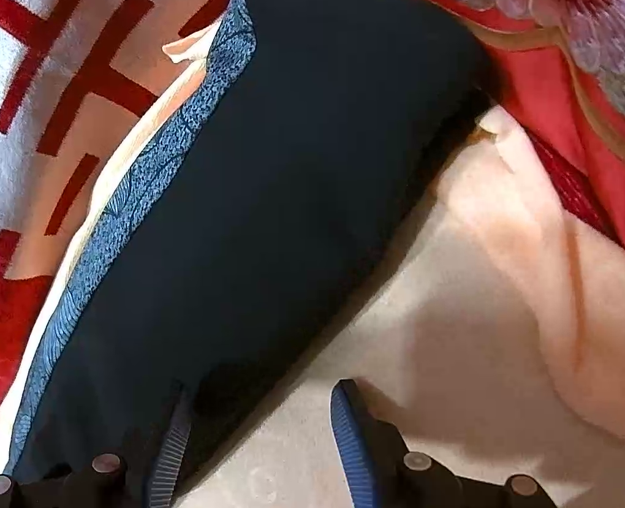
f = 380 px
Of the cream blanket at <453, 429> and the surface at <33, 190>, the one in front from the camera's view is the cream blanket at <453, 429>.
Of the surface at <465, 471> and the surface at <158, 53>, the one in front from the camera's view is the surface at <465, 471>.
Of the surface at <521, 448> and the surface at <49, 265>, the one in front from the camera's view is the surface at <521, 448>.
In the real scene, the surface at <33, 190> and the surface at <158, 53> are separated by 12.6 centimeters, point to point.
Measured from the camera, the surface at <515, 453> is 9.9 centimeters away.
